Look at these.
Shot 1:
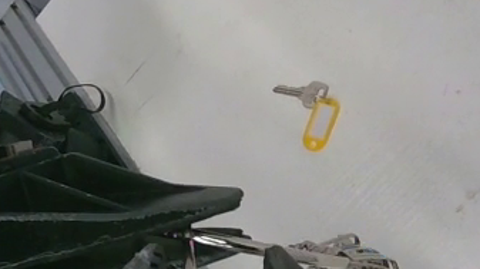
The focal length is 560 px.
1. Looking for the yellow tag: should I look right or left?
right
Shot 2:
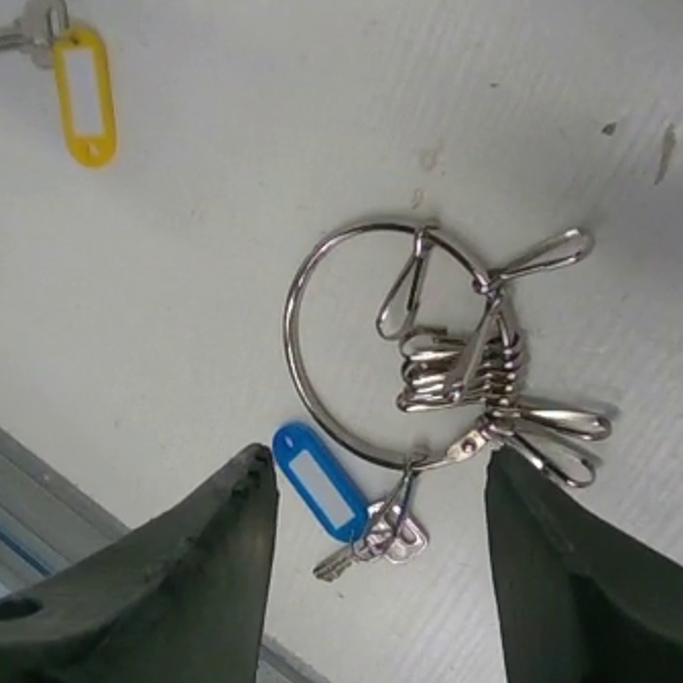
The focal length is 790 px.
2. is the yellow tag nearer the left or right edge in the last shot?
left
